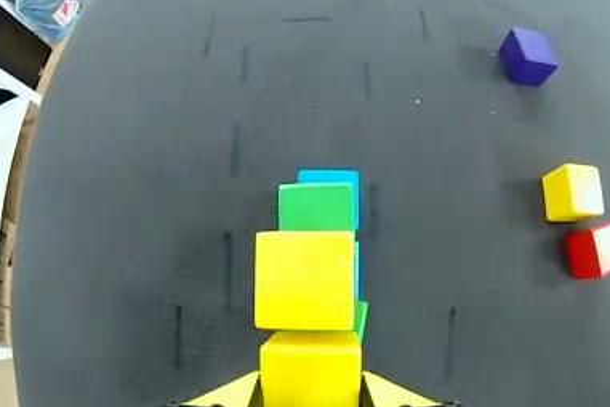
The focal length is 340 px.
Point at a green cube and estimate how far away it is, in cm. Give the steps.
Pixel: (317, 202)
Edges: (279, 206), (353, 206)
Size in the image = 353 - 279 = 74 px
Actual size ≈ 3.0 cm
Distance = focal length × actual size / size in the image = 340 × 3.0 / 74 = 13.8 cm
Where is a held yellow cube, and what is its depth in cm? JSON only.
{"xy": [311, 383], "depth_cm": 9.8}
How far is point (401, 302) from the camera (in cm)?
18.4
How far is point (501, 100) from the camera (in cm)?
19.1
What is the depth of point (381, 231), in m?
0.189
